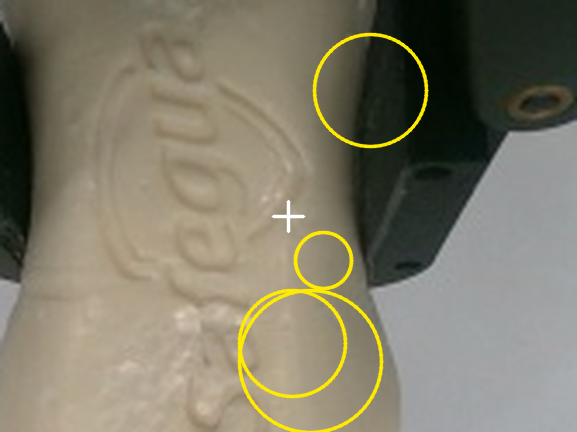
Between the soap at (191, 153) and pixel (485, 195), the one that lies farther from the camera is pixel (485, 195).
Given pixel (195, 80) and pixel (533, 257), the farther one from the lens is pixel (533, 257).
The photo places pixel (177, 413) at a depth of 7.8 centimeters.
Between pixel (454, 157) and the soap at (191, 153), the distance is 2.7 centimeters.
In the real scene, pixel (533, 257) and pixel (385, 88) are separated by 14.2 centimeters, point to point.
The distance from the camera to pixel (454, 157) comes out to 7.4 centimeters.
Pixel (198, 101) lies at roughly 8.0 centimeters from the camera.
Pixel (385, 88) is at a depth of 8.1 centimeters.
